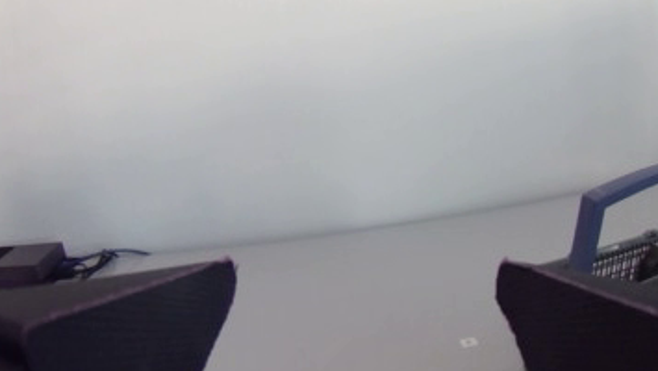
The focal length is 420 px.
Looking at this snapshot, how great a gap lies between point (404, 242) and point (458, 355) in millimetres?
312

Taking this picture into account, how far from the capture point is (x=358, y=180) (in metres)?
0.778

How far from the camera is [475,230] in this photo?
0.711m

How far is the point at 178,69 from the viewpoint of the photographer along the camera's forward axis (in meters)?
0.707

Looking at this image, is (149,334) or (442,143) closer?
(149,334)

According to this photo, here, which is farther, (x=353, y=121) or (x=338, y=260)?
(x=353, y=121)

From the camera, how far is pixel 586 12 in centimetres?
71.1

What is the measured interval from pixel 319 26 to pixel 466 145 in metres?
0.354

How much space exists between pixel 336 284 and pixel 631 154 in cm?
75.5

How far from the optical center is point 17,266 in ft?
2.021

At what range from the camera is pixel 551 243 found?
609mm

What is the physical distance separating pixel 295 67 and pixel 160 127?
0.897ft

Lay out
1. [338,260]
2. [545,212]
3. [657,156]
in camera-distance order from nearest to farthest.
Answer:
[338,260]
[545,212]
[657,156]

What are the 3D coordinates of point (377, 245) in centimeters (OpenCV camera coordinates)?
(8.1, 10.3, 71.0)

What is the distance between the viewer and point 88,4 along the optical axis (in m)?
0.658

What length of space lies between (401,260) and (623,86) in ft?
2.142

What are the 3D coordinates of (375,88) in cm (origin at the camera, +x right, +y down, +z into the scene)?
(8.2, -17.5, 73.7)

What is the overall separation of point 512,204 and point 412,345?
0.491 m

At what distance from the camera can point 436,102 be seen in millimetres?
749

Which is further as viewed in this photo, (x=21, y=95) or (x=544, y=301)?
(x=21, y=95)

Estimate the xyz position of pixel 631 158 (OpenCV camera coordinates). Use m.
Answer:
(0.708, -0.056, 0.804)

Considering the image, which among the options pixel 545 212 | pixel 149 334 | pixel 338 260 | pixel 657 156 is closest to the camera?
pixel 149 334

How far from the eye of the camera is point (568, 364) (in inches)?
2.62
